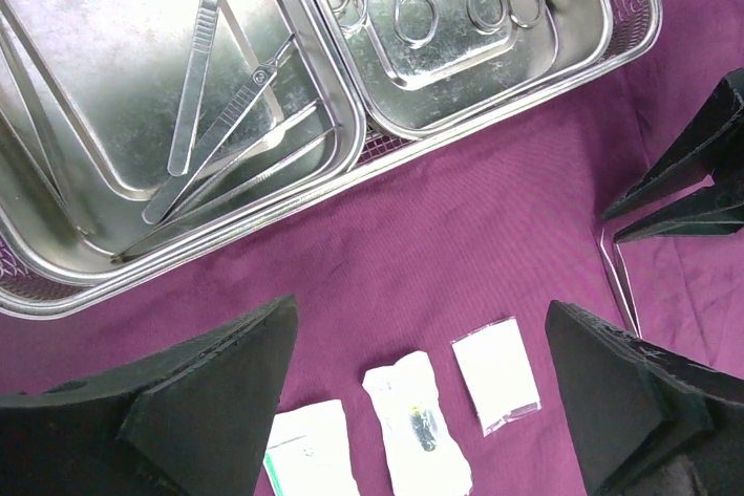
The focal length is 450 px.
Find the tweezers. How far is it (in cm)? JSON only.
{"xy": [256, 84], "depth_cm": 24.4}
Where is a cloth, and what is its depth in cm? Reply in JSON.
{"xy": [445, 249], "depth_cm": 29.3}
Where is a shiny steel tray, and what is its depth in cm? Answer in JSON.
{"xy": [111, 46], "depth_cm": 22.4}
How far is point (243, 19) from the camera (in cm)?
24.2
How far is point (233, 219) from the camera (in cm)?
21.0
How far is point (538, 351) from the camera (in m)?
0.32
